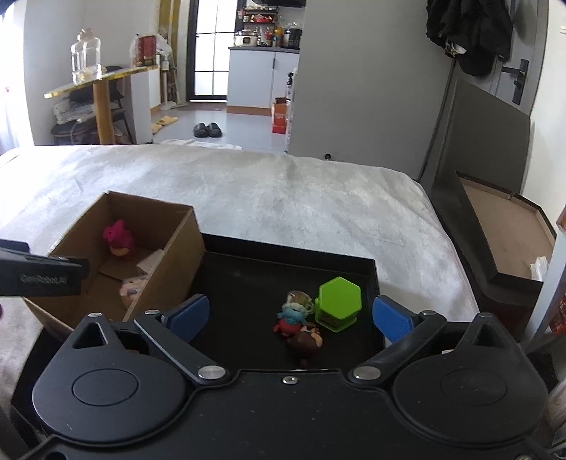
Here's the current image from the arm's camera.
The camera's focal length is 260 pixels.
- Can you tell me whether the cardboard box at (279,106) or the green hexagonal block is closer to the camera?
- the green hexagonal block
